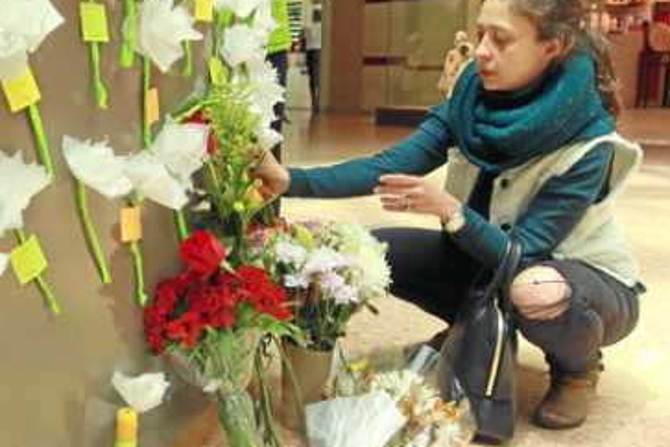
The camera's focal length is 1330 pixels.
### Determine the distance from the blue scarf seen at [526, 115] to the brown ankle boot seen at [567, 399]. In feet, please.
About 2.1 feet

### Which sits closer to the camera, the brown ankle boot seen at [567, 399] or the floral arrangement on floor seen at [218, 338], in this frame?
The floral arrangement on floor

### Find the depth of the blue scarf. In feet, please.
About 9.1 feet

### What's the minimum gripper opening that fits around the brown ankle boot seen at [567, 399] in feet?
About 0.4 feet

